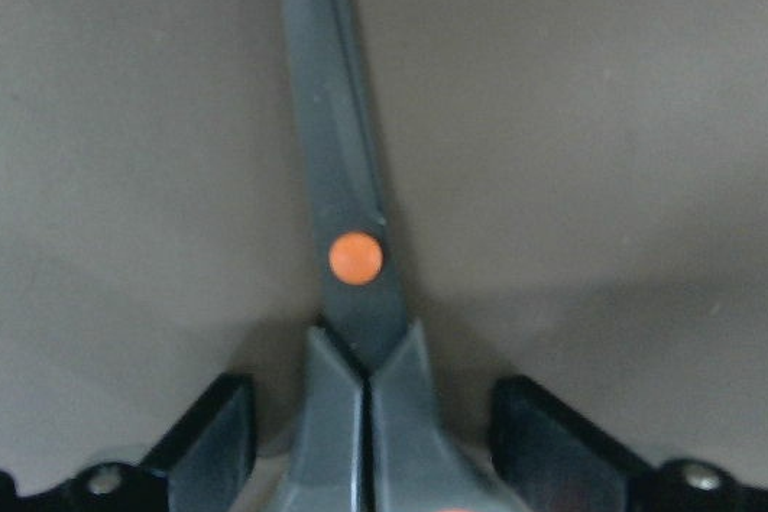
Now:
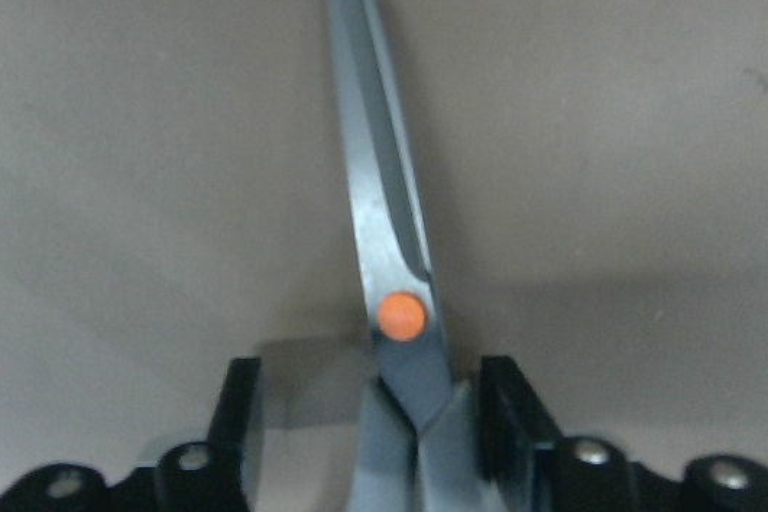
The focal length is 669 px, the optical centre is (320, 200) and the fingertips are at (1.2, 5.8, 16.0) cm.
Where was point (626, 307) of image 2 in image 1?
[677, 315]
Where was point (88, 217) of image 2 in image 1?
[83, 217]
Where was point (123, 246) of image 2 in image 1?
[121, 249]
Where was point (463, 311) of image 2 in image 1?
[478, 323]
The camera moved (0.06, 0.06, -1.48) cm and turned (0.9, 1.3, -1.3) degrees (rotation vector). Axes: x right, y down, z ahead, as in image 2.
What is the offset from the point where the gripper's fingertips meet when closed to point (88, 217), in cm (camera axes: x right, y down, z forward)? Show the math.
Same point in image 1: (83, 217)
Lens distortion: small
Without the rotation = (83, 217) rotated by (-0.9, -1.3, 1.3) degrees = (65, 222)
Parallax in x = 65 - 88 = -23 px
Pixels from centre = 65 - 320 = -255 px
Depth = (focal length * move right - pixels from centre * move ahead) / parallax = (669 * 0.06 - (-255) * (-1.48)) / (-23) = (40.14 - 377.4) / (-23) = -337.26 / (-23) = 14.7 cm
Right of the camera = (x - centre x) * depth / focal length = (88 - 320) * 14.7 / 669 = -5.1 cm
Down from the camera = (y - centre y) * depth / focal length = (217 - 200) * 14.7 / 669 = 0.4 cm
From the fingertips = (right, down, depth) - fingertips = (-5.1, 0.4, 14.7) - (1.2, 5.8, 16.0) = (-6.3, -5.4, -1.3) cm
Between the fingers? no
